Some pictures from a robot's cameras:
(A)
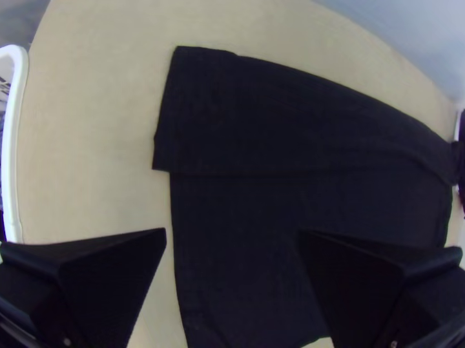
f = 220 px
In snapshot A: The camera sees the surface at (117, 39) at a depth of 19 centimetres.
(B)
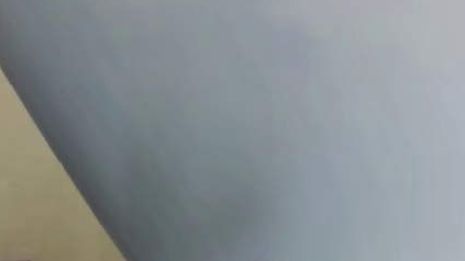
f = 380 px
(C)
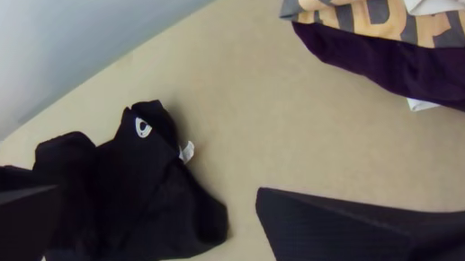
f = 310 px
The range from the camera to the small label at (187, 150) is 39 centimetres.
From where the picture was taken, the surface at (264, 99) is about 37 centimetres away.
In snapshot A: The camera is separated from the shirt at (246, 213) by 24 centimetres.
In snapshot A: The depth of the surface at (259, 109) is 24 centimetres.
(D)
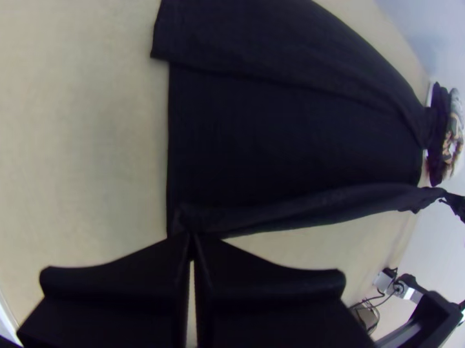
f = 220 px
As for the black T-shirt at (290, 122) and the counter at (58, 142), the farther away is the black T-shirt.
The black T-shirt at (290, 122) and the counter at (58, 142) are 22 centimetres apart.
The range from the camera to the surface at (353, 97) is 26 centimetres.
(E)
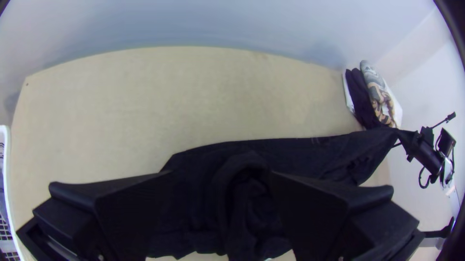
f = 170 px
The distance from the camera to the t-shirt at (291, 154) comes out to 27 centimetres.
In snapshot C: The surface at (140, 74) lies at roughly 49 centimetres from the camera.
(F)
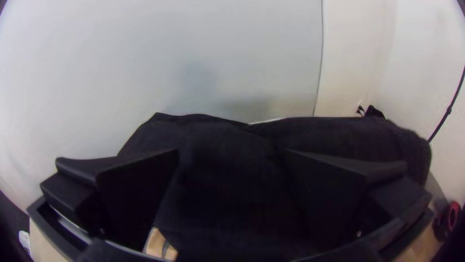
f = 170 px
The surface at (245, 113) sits 50 centimetres from the camera.
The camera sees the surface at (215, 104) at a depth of 44 centimetres.
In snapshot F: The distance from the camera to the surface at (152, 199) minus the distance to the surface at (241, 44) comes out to -30 centimetres.
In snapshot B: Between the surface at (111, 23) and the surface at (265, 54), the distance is 13 centimetres.
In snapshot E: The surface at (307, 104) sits 35 centimetres from the camera.
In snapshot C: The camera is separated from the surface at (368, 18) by 23 centimetres.
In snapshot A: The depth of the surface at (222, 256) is 24 centimetres.
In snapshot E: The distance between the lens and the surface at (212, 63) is 31 centimetres.
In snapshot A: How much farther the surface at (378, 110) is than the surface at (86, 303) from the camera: 24 centimetres.
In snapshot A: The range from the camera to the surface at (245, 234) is 24 centimetres.
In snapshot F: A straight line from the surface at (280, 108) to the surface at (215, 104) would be 24 centimetres long.
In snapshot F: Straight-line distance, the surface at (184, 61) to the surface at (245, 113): 24 centimetres.
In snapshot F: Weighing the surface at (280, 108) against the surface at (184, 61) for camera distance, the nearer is the surface at (184, 61).
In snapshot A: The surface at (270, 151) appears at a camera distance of 24 centimetres.
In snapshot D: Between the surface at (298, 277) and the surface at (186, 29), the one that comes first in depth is the surface at (298, 277).
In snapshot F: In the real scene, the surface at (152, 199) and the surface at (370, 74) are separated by 95 centimetres, point to point.
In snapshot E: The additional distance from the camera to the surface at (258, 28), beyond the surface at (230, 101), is 14 centimetres.
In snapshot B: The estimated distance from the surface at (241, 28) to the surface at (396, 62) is 10 centimetres.
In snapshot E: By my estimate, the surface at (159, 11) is 30 centimetres from the camera.
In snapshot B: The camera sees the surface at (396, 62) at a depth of 22 centimetres.
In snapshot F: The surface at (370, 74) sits 61 centimetres from the camera.
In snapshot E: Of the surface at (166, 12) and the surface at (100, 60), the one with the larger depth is the surface at (166, 12).
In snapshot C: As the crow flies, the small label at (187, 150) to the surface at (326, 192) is 18 centimetres.
